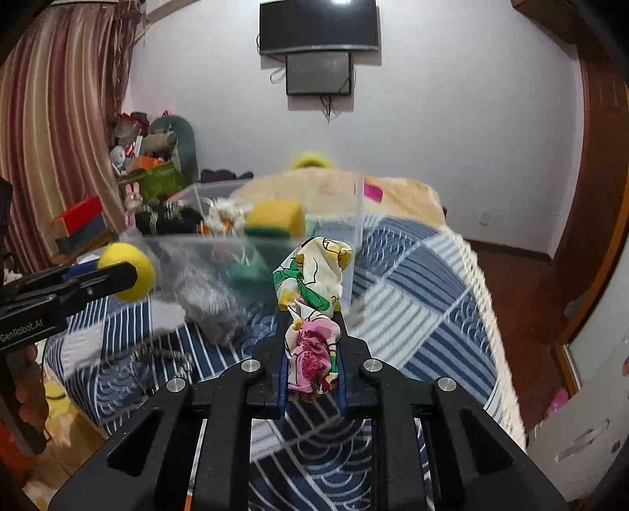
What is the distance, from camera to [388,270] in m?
0.229

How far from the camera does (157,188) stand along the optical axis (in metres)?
1.340

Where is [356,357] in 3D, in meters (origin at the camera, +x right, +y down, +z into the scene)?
(0.018, 0.036, 0.084)

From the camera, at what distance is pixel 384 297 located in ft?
0.678

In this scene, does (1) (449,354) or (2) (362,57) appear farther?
(2) (362,57)

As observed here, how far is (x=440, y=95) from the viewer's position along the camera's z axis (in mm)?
1061

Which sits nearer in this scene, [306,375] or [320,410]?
[306,375]

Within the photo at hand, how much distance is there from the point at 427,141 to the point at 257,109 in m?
1.115

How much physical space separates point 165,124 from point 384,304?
6.414ft

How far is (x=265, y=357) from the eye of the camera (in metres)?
0.084

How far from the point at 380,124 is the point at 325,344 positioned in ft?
5.029

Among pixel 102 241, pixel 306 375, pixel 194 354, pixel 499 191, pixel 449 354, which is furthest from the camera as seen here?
pixel 499 191

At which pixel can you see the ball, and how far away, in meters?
[145,272], 0.147 meters

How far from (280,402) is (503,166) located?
6.167 ft

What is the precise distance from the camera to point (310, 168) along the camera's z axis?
0.844 metres

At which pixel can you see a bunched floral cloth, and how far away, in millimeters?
[315, 271], 118 millimeters

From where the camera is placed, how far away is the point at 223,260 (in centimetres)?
19.5

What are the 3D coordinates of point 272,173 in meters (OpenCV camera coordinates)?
(-0.244, -0.609, 1.603)

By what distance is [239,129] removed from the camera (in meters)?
1.458

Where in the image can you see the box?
(356, 220)
